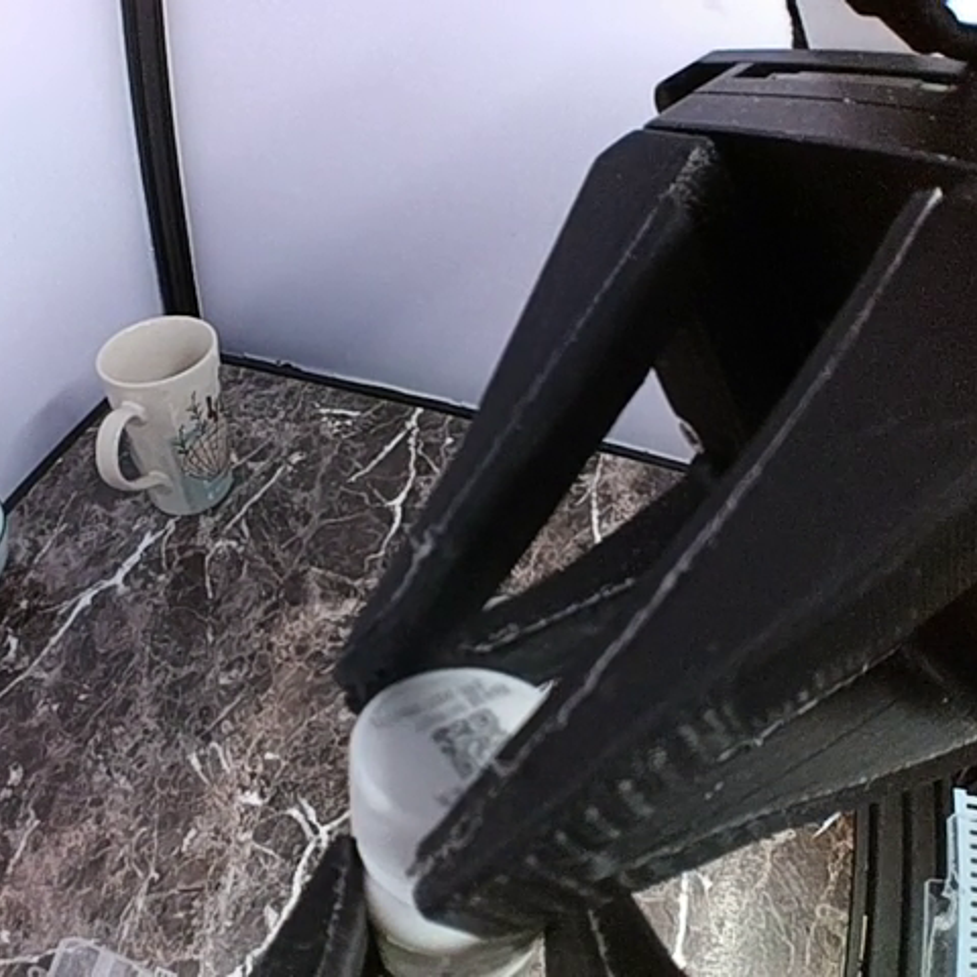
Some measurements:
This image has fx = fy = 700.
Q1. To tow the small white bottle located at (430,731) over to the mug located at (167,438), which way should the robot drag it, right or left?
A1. Left

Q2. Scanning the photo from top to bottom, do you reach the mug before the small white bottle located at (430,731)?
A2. Yes

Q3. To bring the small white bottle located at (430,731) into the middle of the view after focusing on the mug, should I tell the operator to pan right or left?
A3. Right

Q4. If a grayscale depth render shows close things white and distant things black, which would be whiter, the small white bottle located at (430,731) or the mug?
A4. The small white bottle

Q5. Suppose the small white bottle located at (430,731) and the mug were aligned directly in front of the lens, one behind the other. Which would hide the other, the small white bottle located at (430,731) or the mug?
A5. The small white bottle

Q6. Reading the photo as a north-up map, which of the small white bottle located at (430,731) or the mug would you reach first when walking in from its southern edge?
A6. The small white bottle

